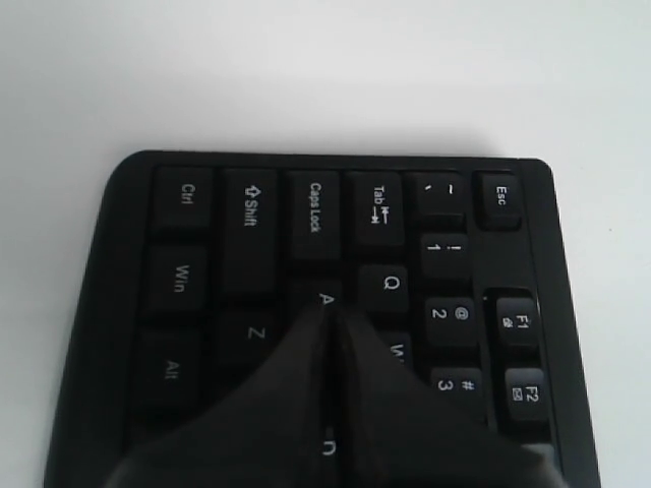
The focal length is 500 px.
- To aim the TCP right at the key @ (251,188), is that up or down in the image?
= up
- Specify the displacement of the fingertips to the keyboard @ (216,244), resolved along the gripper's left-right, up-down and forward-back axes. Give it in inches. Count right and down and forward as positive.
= (-1.3, -0.7, 1.3)
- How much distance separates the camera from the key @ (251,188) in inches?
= 5.9
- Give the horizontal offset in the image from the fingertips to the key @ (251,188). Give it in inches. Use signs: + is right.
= -0.9
